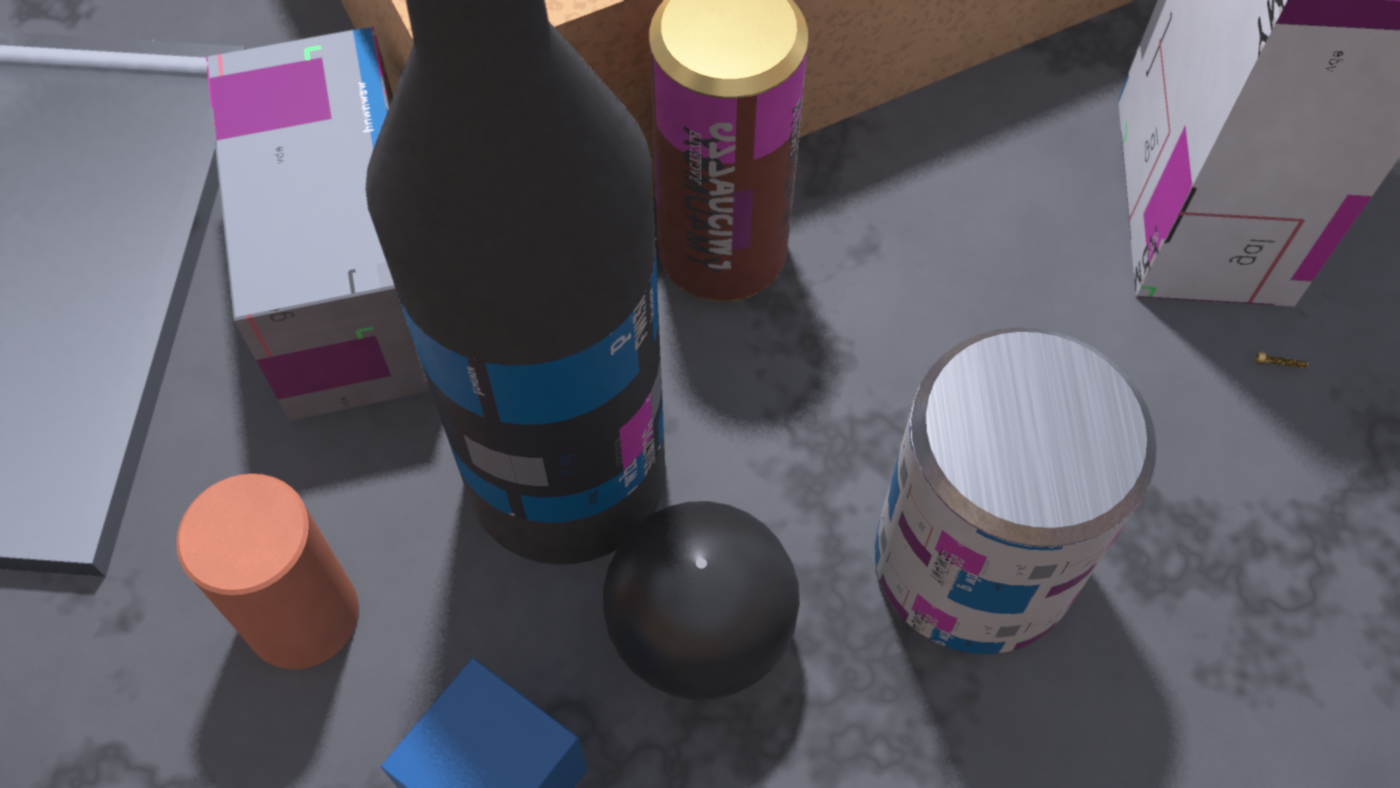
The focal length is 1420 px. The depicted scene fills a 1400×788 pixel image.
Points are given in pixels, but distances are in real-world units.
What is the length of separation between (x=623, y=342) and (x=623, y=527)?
4.87 inches

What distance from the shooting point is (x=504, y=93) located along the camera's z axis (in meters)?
0.327

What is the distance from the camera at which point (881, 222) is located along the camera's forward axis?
1.959 ft

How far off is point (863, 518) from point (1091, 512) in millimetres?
130

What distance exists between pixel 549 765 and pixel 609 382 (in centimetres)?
12.4

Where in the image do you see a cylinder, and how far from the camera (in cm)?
[268, 570], 44.0 cm

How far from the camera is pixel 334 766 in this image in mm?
490

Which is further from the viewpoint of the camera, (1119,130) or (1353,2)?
(1119,130)

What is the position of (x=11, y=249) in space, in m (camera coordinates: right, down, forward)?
(-0.283, -0.059, 0.586)

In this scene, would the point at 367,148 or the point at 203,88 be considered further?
the point at 203,88

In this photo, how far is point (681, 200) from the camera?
52.2 cm

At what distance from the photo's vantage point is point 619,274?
37.8 cm

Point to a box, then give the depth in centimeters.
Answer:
(309, 221), 50.4 centimeters

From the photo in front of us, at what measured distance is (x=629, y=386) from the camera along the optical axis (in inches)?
17.03

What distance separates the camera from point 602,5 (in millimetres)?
494

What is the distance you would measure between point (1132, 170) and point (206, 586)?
399mm

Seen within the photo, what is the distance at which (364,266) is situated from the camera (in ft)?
1.624

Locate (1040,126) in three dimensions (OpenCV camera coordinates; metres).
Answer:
(0.148, -0.117, 0.621)

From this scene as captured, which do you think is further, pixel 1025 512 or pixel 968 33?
pixel 968 33
